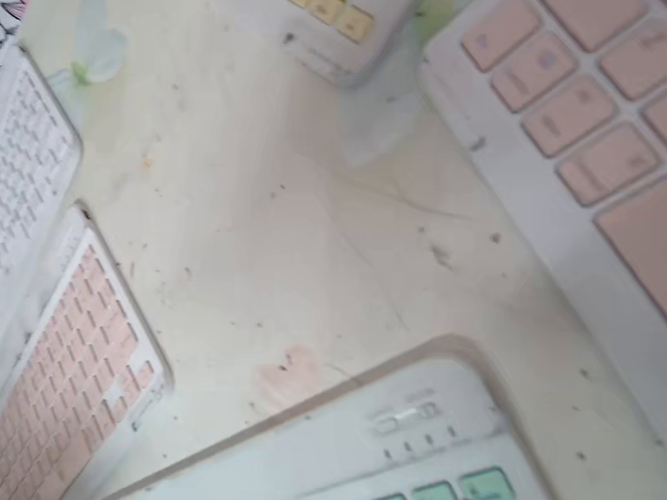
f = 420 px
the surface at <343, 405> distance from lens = 167 mm.
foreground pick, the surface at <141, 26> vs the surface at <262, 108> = The surface at <262, 108>.
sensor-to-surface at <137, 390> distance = 219 mm.
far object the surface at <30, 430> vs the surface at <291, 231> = The surface at <30, 430>.
